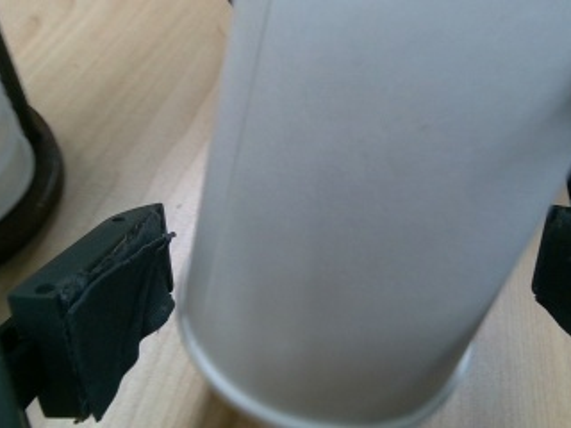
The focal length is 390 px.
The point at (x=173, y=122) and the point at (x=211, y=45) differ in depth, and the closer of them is the point at (x=173, y=122).
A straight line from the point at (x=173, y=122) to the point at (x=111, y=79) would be 1.8 in long.
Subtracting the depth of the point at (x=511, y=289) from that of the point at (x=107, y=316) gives -5.0 in.
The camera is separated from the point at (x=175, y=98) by 8.9 in.
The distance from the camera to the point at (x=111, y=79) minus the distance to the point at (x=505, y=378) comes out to 2.2 in.
